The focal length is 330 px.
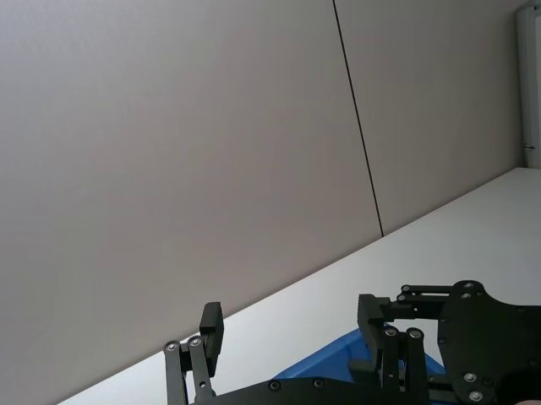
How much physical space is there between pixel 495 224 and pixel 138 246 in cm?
62.3

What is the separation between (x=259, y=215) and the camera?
0.566 m

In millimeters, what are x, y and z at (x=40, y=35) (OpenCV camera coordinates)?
(-290, -202, 412)

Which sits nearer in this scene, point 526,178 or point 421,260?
point 421,260

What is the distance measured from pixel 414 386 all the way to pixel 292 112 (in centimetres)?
48.0

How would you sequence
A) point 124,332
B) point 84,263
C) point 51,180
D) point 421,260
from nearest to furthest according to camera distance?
point 51,180
point 84,263
point 124,332
point 421,260

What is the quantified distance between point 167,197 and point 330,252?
1.041ft

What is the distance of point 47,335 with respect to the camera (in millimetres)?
464

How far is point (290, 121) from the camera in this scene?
55.9 centimetres

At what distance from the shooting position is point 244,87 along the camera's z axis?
521 millimetres

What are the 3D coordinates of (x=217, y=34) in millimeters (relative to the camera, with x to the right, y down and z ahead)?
(-81, -244, 494)

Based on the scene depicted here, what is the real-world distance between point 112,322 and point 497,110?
87.5 centimetres

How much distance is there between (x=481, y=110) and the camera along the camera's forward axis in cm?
72.3

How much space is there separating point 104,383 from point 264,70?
536mm

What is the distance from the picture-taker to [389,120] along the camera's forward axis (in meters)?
0.636

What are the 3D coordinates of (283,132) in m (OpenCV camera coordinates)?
(0.019, -0.108, 0.557)

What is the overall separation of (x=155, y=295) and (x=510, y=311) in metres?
0.467

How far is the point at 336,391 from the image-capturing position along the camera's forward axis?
111 millimetres

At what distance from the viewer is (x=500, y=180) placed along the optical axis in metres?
0.768

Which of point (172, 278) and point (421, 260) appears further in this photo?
point (421, 260)

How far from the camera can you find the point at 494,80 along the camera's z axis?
72.2 centimetres

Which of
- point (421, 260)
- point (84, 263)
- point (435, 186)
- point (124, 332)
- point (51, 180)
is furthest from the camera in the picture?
point (435, 186)
